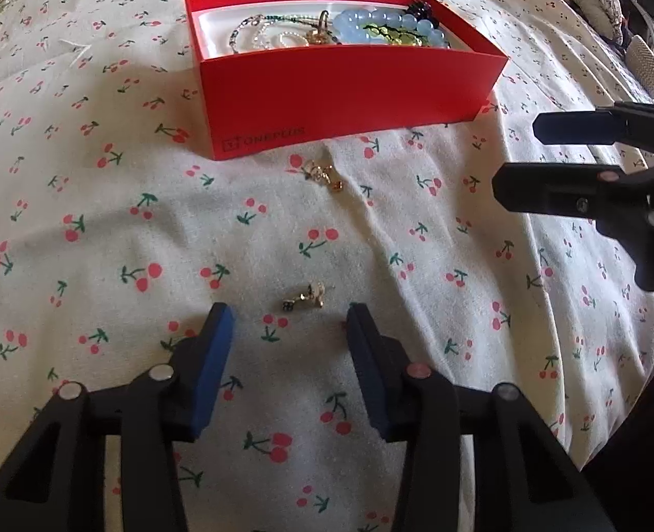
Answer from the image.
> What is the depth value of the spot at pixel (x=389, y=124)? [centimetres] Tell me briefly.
16.7 cm, roughly.
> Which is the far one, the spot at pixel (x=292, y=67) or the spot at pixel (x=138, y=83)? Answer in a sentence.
It would be the spot at pixel (x=138, y=83).
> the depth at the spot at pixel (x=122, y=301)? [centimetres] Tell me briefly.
Roughly 10.8 cm from the viewpoint.
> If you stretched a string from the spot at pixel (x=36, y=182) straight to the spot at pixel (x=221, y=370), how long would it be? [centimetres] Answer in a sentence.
The distance is about 14.3 cm.
